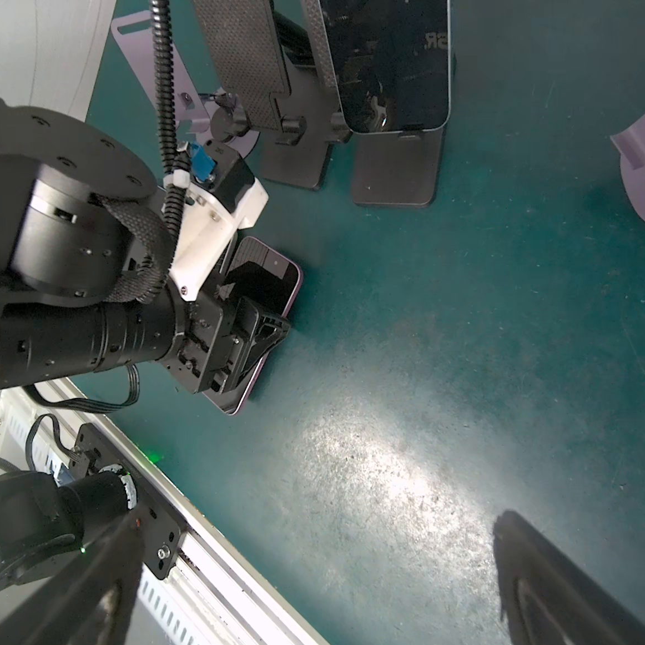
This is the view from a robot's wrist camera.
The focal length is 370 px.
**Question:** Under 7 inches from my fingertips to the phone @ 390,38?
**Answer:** no

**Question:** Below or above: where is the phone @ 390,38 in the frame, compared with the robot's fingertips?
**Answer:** above

